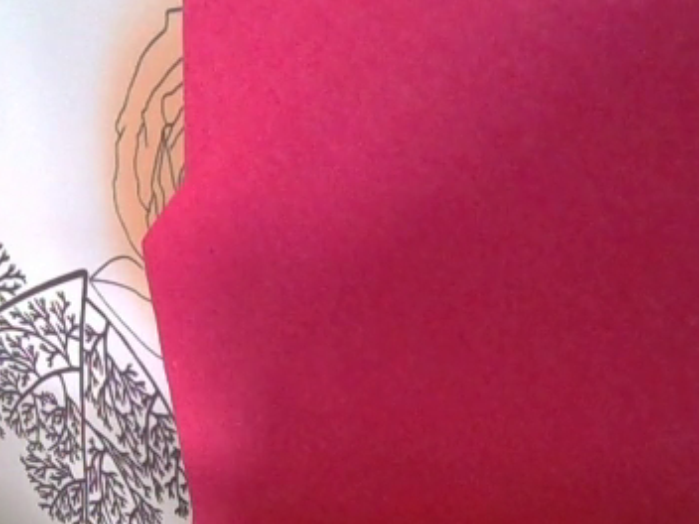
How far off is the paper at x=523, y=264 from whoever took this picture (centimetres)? 6.1 cm.
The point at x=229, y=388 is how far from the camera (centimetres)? 8.2 cm.
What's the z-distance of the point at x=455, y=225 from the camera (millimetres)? 63 mm.
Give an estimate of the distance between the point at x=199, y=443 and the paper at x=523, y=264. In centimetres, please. 4.5 cm.
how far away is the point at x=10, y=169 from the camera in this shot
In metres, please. 0.093 m.
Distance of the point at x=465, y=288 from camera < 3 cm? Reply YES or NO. NO.
